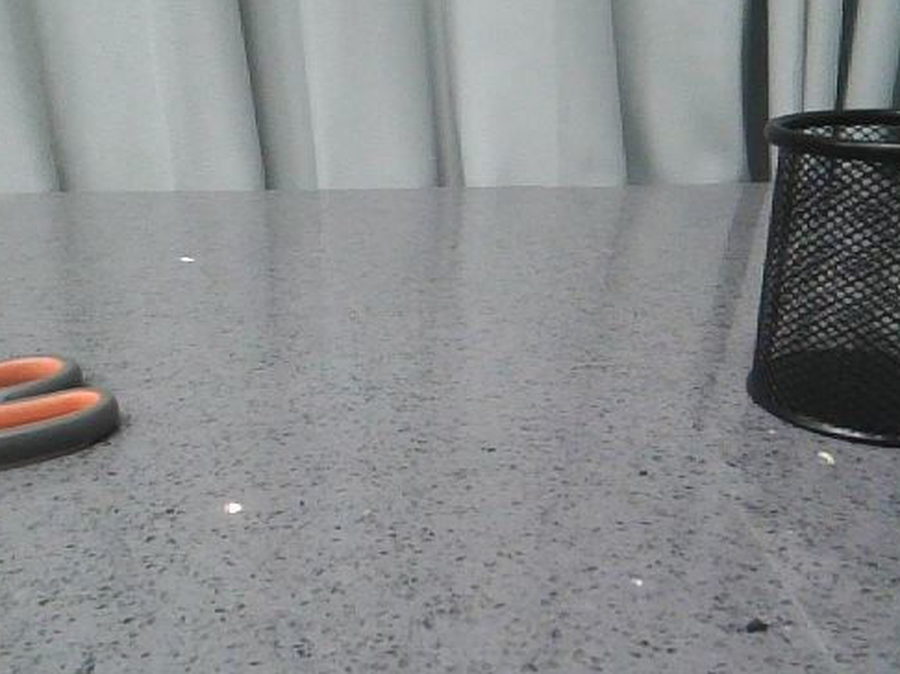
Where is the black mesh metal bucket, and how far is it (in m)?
(887, 295), 0.281 m
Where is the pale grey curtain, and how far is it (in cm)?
(167, 76), 67.1 cm
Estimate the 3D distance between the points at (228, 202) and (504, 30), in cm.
24.6
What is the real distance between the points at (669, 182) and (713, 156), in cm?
4.0
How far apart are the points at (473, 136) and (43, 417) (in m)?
0.471
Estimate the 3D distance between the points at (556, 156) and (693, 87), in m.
0.127
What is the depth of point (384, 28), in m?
0.664
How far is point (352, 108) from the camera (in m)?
0.681
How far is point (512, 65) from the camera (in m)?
0.675
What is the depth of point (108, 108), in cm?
72.2
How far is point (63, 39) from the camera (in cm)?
70.8
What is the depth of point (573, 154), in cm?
69.3
